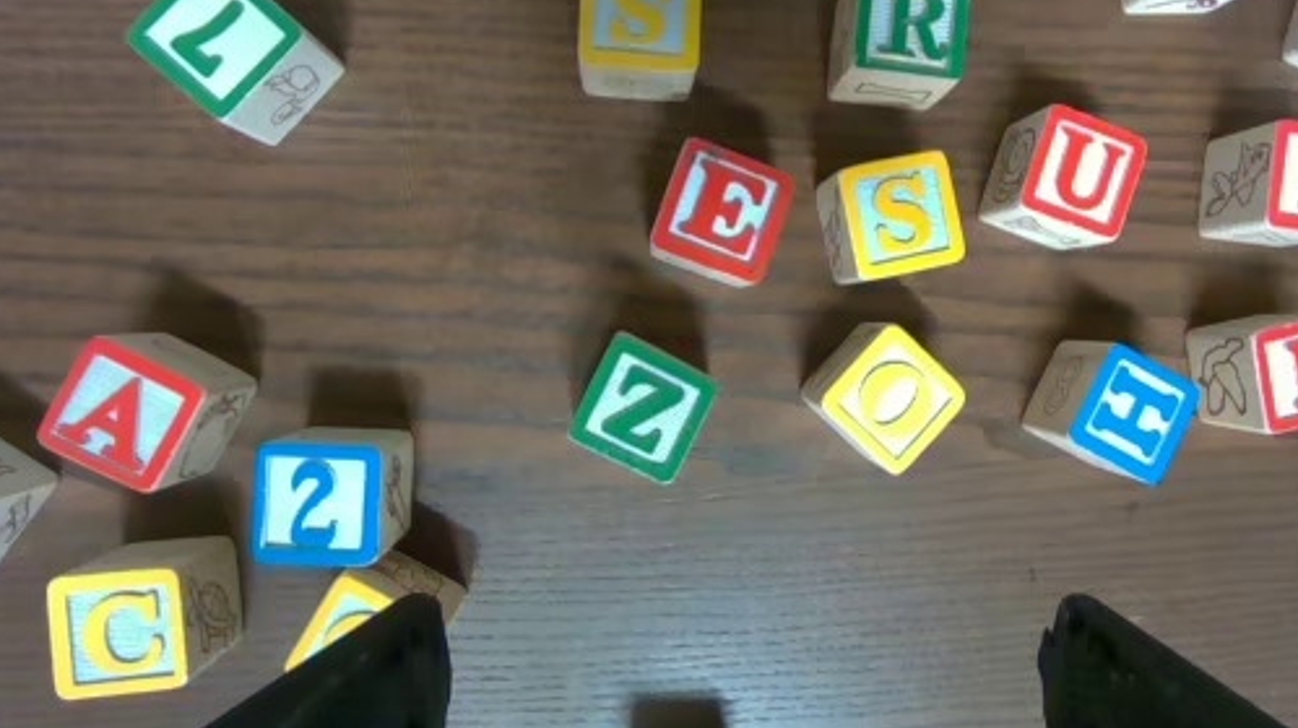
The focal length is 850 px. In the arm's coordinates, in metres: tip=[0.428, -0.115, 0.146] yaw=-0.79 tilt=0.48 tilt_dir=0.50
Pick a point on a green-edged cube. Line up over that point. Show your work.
Green-edged cube: pixel (649, 396)
Where the gripper would land: (667, 479)
Error right in the picture ~ -0.006 m
Error up in the picture ~ 0.021 m
Picture right, in the arm's axes = (cos(yaw), sin(yaw)) = (cos(-0.79), sin(-0.79)) = (0.704, -0.710)
Picture up, in the arm's axes = (-sin(yaw), cos(yaw)) = (0.710, 0.704)
Move = error right * picture right + error up * picture up = -0.006 * (0.704, -0.710) + 0.021 * (0.710, 0.704) = (0.011, 0.019) m
Target = tip + move = (0.428, -0.115) + (0.011, 0.019) = (0.439, -0.096) m
Distance to move = sqrt(0.011**2 + 0.019**2) = 0.022 m
Lined up to begin with (within 0.02 m)? 0.022 >= 0.02, so no
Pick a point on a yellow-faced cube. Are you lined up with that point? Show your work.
Yellow-faced cube: pixel (885, 396)
Where the gripper would land: (667, 479)
Error right in the picture ~ 0.056 m
Error up in the picture ~ 0.021 m
Picture right, in the arm's axes = (cos(yaw), sin(yaw)) = (cos(-0.79), sin(-0.79)) = (0.704, -0.710)
Picture up, in the arm's axes = (-sin(yaw), cos(yaw)) = (0.710, 0.704)
Move = error right * picture right + error up * picture up = 0.056 * (0.704, -0.710) + 0.021 * (0.710, 0.704) = (0.054, -0.025) m
Target = tip + move = (0.428, -0.115) + (0.054, -0.025) = (0.482, -0.140) m
Distance to move = sqrt(0.054**2 + (-0.025)**2) = 0.060 m
Lined up (within 0.02 m)? 0.060 >= 0.02, so no
